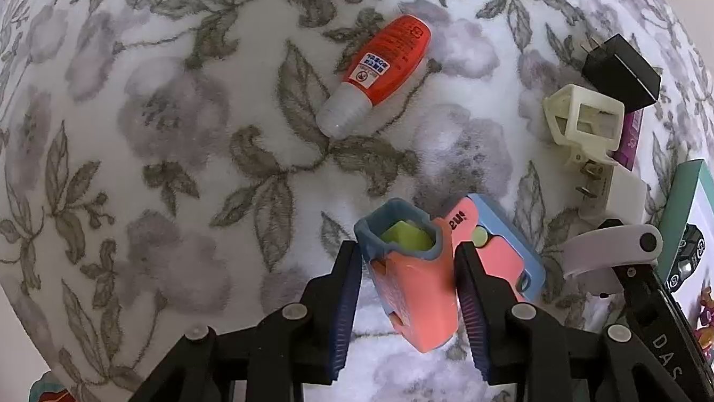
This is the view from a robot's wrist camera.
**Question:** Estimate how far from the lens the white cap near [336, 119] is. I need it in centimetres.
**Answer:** 14.9

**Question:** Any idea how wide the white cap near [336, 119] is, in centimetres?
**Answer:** 1.8

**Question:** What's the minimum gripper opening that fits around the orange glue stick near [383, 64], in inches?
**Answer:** 1.0

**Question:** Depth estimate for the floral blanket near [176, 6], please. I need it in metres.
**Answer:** 0.143

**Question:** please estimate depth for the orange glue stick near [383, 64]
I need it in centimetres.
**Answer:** 15.1

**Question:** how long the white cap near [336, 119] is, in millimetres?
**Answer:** 27

